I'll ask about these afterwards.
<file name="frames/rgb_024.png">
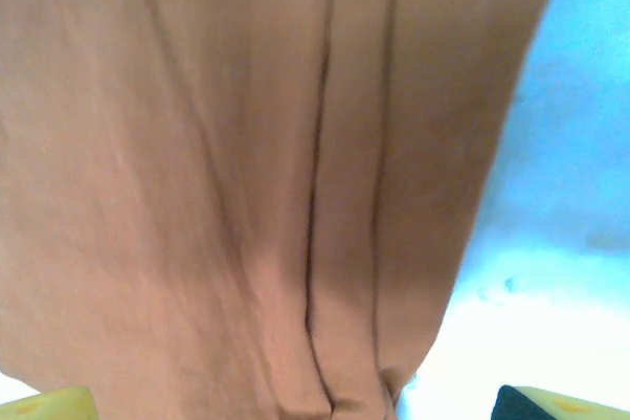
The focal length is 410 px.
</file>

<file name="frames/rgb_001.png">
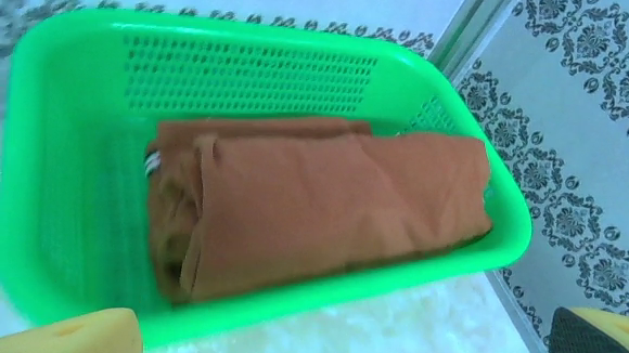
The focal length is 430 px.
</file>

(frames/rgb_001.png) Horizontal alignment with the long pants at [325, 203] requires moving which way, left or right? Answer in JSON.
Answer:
{"value": "left"}
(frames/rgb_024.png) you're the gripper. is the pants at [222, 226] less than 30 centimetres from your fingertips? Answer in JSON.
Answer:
{"value": true}
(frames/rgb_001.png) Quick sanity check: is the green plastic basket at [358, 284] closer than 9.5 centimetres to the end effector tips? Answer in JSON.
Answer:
{"value": false}
